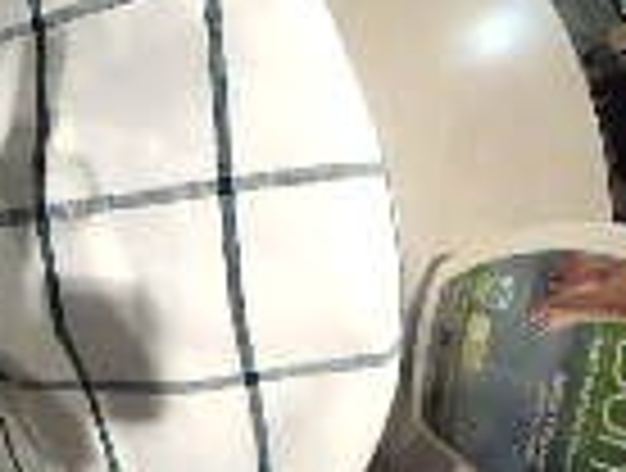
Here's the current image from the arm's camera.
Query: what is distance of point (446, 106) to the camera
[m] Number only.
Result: 0.188
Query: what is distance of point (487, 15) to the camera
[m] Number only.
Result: 0.197
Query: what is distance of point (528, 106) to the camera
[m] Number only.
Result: 0.199
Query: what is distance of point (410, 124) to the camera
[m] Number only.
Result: 0.187
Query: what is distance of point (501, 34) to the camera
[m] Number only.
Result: 0.198
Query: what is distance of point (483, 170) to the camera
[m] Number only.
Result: 0.190
